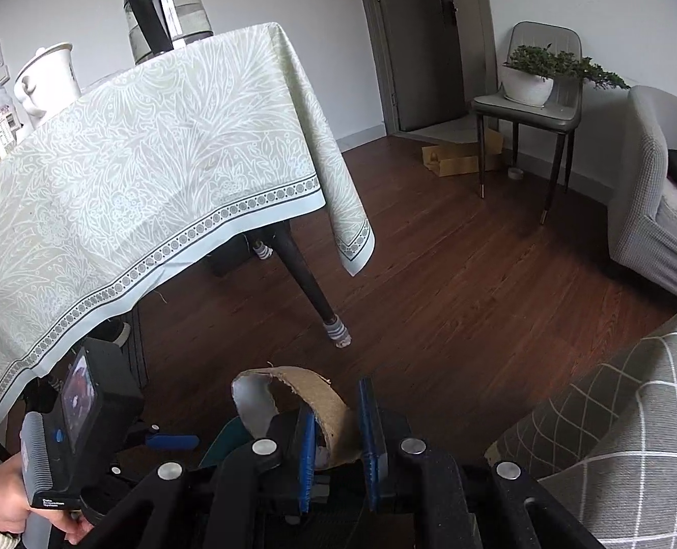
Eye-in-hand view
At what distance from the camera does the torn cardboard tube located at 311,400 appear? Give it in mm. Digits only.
98
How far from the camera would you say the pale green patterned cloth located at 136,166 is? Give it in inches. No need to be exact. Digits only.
12
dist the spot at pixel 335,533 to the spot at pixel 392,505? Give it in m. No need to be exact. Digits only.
0.57
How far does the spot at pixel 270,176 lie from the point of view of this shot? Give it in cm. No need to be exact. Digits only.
40
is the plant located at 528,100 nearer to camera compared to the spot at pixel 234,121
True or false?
False
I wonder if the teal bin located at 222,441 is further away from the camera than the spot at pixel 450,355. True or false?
False
